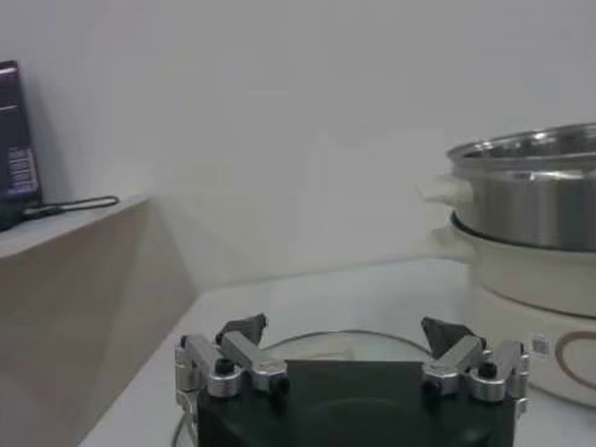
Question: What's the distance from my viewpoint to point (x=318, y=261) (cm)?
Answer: 78.2

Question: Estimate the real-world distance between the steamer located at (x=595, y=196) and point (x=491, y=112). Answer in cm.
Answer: 45.8

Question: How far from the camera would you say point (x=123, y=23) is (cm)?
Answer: 73.6

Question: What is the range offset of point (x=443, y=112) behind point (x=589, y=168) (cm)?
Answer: 41.6

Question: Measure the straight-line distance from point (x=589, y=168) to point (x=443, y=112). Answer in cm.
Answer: 44.7

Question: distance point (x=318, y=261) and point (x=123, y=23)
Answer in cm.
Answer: 55.9

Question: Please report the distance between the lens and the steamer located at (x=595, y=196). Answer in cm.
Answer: 28.1

